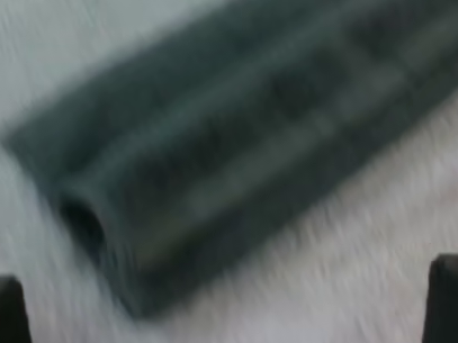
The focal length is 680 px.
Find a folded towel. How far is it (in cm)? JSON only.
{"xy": [269, 129], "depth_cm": 36.1}
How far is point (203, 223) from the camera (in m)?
0.337
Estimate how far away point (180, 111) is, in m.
0.354
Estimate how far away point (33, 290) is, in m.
0.308
